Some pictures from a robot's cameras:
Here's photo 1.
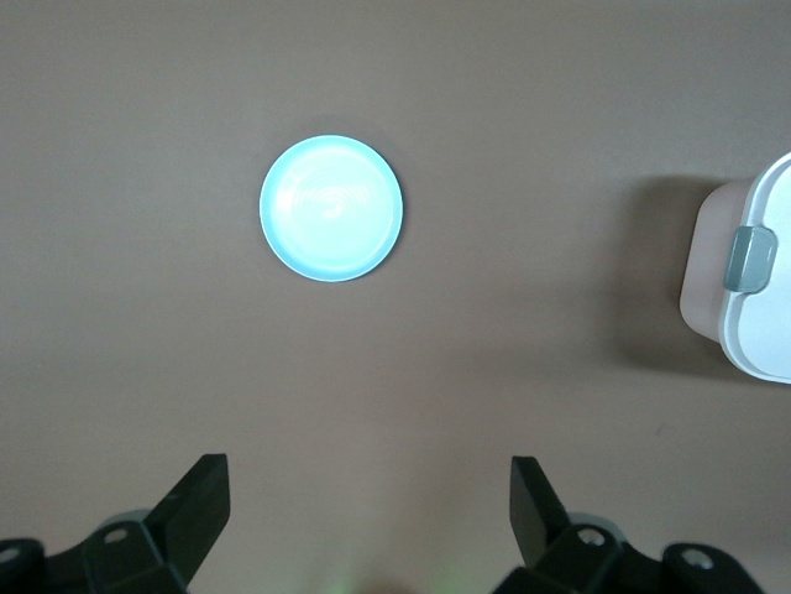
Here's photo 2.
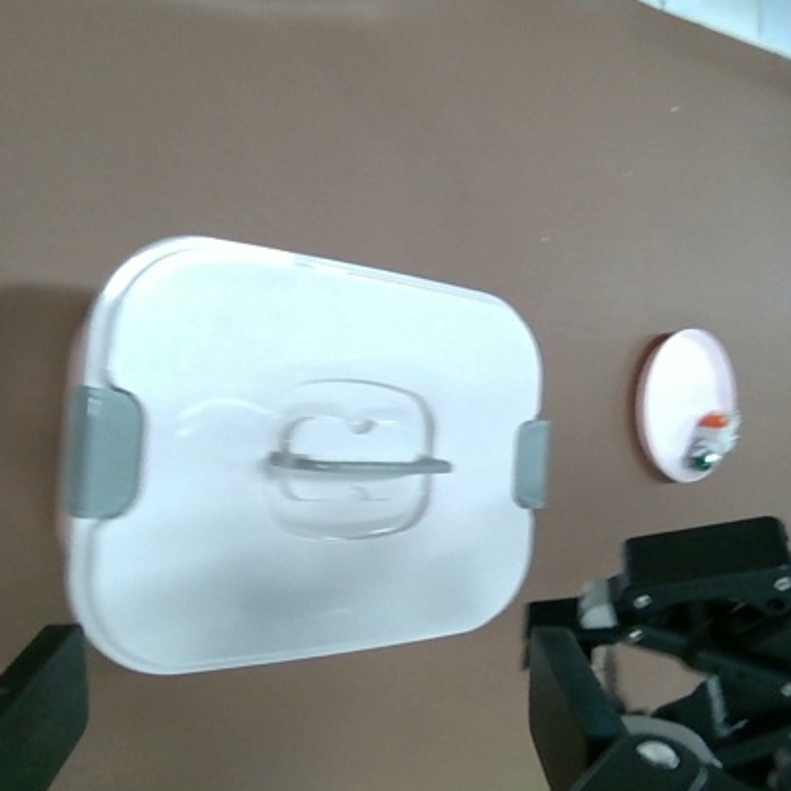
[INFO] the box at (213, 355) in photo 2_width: 23.6 cm
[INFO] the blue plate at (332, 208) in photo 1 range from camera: 61.9 cm
